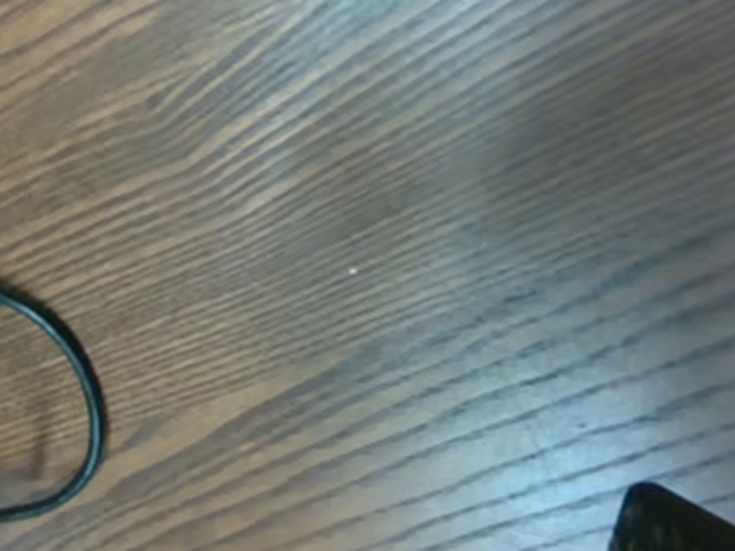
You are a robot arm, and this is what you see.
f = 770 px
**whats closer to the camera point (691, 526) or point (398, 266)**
Point (691, 526).

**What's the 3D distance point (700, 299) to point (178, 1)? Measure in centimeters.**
15.3 centimeters.

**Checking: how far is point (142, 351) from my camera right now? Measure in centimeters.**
24.1 centimeters.

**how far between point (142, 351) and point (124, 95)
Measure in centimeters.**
8.2 centimeters.

